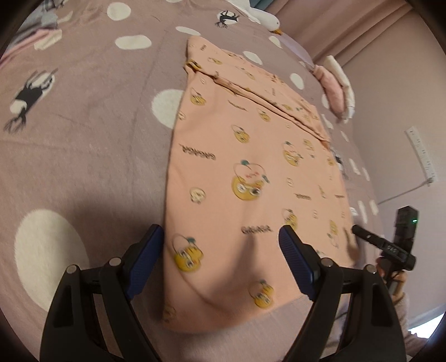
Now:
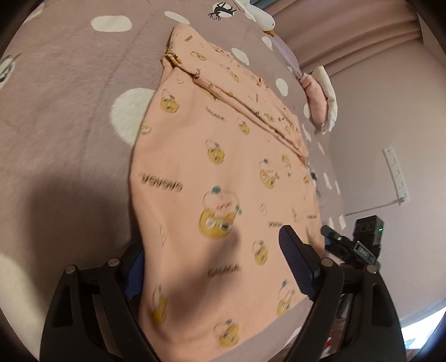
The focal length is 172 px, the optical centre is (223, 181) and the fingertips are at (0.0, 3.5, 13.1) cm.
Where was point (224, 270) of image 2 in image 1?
[257, 230]
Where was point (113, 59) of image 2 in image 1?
[143, 69]
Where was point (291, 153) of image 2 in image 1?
[312, 138]
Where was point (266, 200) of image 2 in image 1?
[291, 175]
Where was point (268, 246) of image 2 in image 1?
[297, 215]
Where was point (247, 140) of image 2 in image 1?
[268, 126]
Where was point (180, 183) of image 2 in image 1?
[213, 155]
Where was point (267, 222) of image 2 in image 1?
[295, 194]
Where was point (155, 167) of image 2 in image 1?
[192, 142]
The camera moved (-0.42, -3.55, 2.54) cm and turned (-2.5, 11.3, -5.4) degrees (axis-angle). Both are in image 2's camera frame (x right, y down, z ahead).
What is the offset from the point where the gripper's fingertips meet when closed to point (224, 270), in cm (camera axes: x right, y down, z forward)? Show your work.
Match in image 1: (257, 230)
Lens distortion: too large to triangulate
Depth by eye ≈ 12.9 cm
Right of the camera ≈ 0.0 cm
Down from the camera ≈ 7.4 cm
Offset = (right, down, depth) - fingertips = (0.0, 7.4, 12.9) - (0.0, 3.5, 13.1) = (0.0, 3.9, -0.2) cm
Between the fingers? no
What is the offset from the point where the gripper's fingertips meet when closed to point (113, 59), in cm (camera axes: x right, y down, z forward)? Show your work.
Match in image 1: (143, 69)
Lens distortion: too large to triangulate
Depth by eye ≈ 11.5 cm
Right of the camera ≈ -11.6 cm
Down from the camera ≈ -12.8 cm
Offset = (right, down, depth) - fingertips = (-11.6, -12.8, 11.5) - (0.0, 3.5, 13.1) = (-11.6, -16.3, -1.6) cm
Between the fingers? no
